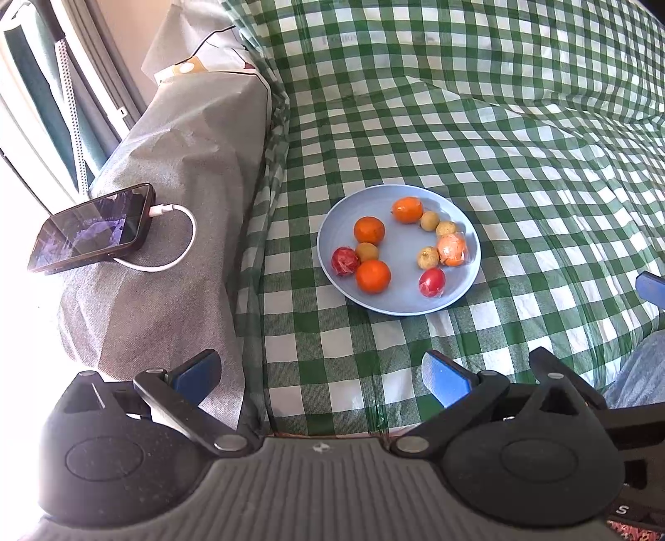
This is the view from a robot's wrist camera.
Q: distance from camera to the point at (254, 211) (cm)? Return JSON.
A: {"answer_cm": 42.2}
Q: Hey, which is nearer the camera, the point at (354, 394) or the point at (460, 180)? Return JSON.
A: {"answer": "point at (354, 394)"}
Q: If you stretched a string from the point at (354, 394) straight to the point at (460, 180), how long would it be (cm)? Return JSON.
A: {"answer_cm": 36.1}
Q: How far from the camera would you say the point at (432, 188) is (cm)? Return JSON.
A: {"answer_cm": 43.3}
